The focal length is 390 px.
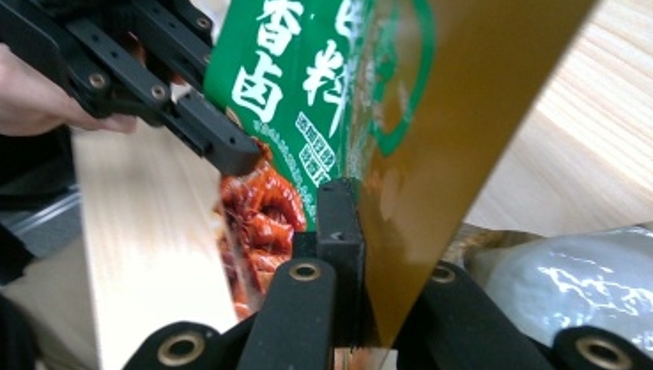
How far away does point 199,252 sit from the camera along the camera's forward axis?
0.234m

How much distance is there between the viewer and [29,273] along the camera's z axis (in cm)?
36.5

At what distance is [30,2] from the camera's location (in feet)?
0.490

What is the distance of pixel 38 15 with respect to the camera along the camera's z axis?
148 millimetres

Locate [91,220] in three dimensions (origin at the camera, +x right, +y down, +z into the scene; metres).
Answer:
(-0.169, 0.025, 0.268)

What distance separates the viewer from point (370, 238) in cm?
7.8

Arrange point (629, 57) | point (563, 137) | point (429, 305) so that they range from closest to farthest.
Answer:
point (429, 305), point (563, 137), point (629, 57)

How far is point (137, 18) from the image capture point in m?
0.177

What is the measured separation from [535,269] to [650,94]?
0.152 m

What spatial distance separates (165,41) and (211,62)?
3.1 cm

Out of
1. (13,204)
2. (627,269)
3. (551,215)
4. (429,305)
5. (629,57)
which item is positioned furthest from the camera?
(13,204)

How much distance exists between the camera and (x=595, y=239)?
147 mm

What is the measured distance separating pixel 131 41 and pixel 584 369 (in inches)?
8.31

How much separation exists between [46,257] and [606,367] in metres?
0.451

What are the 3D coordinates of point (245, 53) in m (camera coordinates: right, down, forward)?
(-0.034, -0.054, 0.157)

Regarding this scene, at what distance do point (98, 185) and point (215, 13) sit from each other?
0.203 m

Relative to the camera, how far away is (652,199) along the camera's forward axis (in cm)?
19.3

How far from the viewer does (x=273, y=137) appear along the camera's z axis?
0.530 feet

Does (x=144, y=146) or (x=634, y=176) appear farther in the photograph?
(x=144, y=146)

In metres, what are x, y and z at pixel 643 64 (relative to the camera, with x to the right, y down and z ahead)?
(0.190, -0.073, 0.237)

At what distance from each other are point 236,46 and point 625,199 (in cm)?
20.1

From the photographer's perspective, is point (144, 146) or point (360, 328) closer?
point (360, 328)

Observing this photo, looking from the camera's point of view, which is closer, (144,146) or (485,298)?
(485,298)
